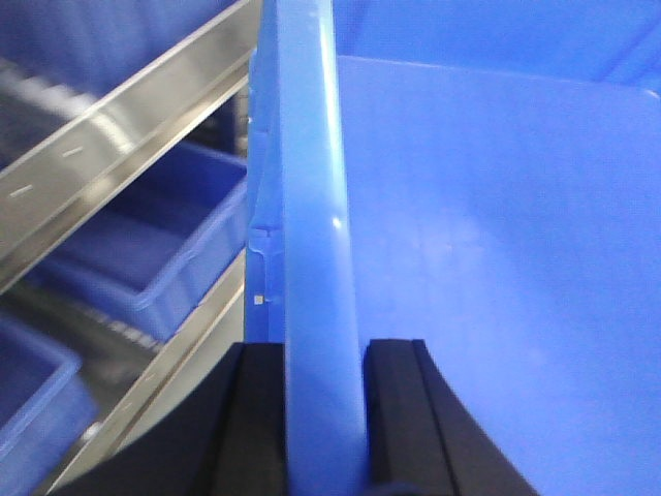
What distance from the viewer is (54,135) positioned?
0.424m

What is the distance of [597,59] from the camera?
36.2cm

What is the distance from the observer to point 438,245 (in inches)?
11.59

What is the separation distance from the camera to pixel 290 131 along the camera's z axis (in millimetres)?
115

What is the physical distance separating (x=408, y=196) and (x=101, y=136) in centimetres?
30.7

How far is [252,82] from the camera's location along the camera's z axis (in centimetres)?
24.0

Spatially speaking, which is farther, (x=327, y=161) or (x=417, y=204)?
(x=417, y=204)

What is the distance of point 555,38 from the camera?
0.349 metres

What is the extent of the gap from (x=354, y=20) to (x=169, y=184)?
867mm

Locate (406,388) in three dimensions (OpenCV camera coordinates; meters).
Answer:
(0.015, 0.028, 0.089)

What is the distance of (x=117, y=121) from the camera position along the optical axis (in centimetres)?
47.8

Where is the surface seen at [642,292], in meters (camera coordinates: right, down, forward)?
(0.200, 0.042, 0.317)

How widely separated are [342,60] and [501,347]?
0.679 feet

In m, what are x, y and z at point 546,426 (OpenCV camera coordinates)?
(0.118, 0.104, 0.266)

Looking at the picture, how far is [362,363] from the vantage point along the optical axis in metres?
0.095

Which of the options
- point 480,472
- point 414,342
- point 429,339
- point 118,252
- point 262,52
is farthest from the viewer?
point 118,252

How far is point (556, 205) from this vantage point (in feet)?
1.053

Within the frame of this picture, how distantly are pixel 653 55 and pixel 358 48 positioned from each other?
0.204 meters

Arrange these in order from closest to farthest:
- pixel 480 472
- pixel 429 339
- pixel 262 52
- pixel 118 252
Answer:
pixel 480 472
pixel 262 52
pixel 429 339
pixel 118 252

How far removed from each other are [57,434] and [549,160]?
75.5cm

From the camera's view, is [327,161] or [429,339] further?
[429,339]

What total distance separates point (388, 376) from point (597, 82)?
14.39 inches
